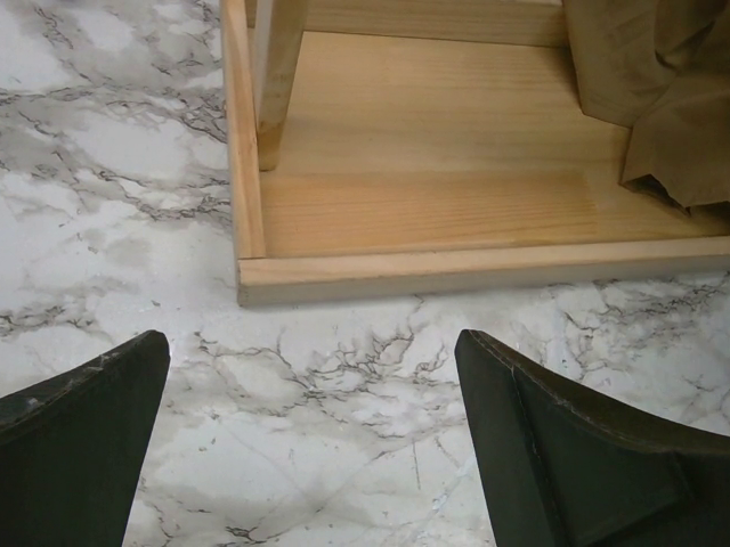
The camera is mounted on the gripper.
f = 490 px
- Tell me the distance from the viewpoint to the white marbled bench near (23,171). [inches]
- 12 inches
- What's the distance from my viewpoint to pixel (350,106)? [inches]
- 15 inches
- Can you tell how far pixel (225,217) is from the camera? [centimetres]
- 34 centimetres
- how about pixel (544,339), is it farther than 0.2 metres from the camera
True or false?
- True
